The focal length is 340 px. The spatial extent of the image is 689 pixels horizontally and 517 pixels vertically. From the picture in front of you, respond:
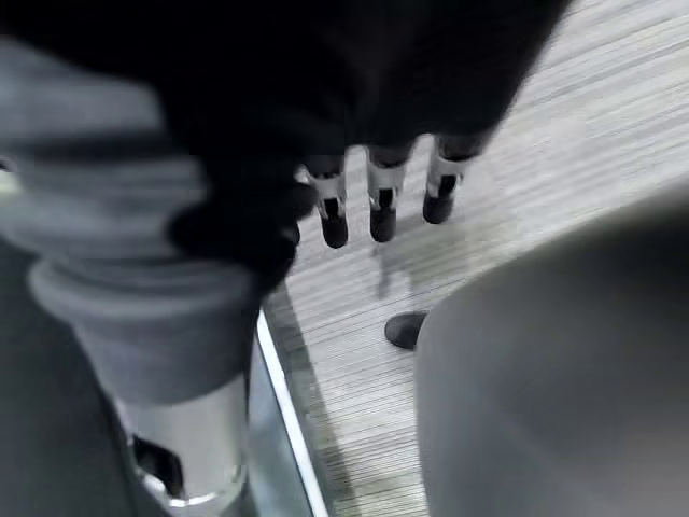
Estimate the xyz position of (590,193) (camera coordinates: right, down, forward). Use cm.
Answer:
(40.6, -12.7, 53.0)

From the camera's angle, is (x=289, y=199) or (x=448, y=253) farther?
(x=448, y=253)

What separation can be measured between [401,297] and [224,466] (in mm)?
504

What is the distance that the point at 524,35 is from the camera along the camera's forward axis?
6.0 cm

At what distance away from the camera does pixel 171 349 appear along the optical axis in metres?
0.067

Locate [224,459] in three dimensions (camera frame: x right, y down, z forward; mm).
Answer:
(-27, 49, 91)

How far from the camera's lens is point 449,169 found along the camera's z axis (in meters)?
0.142

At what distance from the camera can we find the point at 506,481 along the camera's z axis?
5.08 inches

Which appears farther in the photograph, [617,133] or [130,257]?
[617,133]

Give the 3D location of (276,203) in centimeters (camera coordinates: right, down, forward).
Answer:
(-1.0, -1.4, 6.6)

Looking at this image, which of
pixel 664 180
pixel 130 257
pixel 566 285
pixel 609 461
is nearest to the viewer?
pixel 130 257

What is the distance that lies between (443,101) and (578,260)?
0.343 feet

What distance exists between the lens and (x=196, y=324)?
0.223 ft

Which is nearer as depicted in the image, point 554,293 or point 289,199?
point 289,199

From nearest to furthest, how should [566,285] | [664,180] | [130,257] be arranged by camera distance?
[130,257] < [566,285] < [664,180]

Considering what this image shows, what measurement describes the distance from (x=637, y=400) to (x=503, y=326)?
53 mm

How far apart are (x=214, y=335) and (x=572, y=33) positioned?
0.769m

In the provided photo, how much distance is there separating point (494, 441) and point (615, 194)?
0.565 m

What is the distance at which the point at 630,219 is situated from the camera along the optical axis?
5.31 inches

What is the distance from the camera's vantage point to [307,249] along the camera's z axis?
1.990 feet

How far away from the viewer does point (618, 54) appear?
0.546m

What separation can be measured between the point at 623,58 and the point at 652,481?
721 millimetres

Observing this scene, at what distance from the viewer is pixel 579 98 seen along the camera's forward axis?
1.807ft
